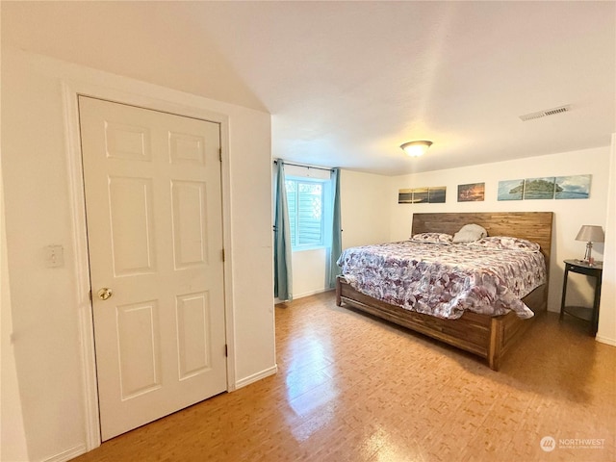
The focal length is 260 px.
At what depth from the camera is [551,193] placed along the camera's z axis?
3490mm

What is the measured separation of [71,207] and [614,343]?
4.67 meters

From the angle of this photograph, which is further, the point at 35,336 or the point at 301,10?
the point at 35,336

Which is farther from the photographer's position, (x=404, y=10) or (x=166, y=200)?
(x=166, y=200)

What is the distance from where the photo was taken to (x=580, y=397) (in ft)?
6.15

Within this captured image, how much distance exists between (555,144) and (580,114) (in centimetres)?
116

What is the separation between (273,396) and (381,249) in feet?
7.60

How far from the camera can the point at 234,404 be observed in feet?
6.05

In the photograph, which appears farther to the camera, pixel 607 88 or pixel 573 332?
pixel 573 332

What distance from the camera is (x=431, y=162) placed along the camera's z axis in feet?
12.9

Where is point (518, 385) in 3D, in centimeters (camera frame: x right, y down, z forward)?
(165, 121, 203)

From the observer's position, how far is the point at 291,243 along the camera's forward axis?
3.95 meters

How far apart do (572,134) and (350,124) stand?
2.27 m

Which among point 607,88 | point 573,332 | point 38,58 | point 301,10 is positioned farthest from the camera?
point 573,332

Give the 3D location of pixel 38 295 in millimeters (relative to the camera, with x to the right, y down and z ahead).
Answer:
(-1381, 333, 1332)

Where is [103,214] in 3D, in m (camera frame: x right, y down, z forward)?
(-1.17, -0.10, 1.49)

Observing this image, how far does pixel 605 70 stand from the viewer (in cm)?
143

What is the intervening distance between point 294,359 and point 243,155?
1.87m

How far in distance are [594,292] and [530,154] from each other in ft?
6.10

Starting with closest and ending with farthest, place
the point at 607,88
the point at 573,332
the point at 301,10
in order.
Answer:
the point at 301,10 < the point at 607,88 < the point at 573,332

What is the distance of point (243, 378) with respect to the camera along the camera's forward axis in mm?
2047

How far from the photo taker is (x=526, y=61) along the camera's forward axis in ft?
4.41

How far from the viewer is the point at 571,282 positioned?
3.39 meters
